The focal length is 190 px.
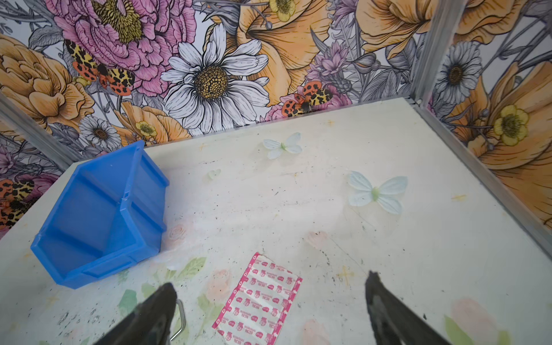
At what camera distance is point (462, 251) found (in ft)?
0.877

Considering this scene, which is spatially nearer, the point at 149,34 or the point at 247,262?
the point at 247,262

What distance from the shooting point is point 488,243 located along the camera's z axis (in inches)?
10.53

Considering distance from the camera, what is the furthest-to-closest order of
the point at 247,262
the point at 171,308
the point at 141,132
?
1. the point at 141,132
2. the point at 247,262
3. the point at 171,308

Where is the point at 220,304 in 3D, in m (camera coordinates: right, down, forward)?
(-0.076, 0.175, 0.292)

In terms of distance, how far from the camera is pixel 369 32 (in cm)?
45.5

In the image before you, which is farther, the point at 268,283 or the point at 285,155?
the point at 285,155

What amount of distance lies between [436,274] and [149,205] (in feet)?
1.595

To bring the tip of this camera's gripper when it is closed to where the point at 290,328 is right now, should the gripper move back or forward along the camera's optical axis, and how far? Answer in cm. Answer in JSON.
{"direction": "forward", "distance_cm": 16.1}

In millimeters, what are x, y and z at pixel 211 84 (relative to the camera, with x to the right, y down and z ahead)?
(-167, -253, 541)

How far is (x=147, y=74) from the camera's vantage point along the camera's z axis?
1.705 ft

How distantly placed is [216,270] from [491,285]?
0.378 metres

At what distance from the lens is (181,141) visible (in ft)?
1.997

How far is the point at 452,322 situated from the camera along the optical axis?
0.226m

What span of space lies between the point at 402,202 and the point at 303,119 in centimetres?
32.0

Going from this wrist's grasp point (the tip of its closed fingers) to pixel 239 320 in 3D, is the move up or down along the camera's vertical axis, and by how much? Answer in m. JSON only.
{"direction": "down", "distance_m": 0.134}

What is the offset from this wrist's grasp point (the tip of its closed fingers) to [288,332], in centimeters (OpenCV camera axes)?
(2.4, 13.6, 15.9)

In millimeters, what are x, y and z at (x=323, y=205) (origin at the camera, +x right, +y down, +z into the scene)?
(97, 44, 358)

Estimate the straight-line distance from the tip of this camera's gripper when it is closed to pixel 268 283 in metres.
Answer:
0.222

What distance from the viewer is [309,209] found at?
36.0 cm

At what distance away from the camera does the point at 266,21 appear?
441 millimetres

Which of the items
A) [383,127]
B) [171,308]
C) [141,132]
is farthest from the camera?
[141,132]

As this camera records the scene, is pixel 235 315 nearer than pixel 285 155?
Yes

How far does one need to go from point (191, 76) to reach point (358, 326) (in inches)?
24.20

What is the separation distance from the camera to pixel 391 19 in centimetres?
44.0

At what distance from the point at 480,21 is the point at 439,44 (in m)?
0.079

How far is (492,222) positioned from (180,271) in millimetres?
497
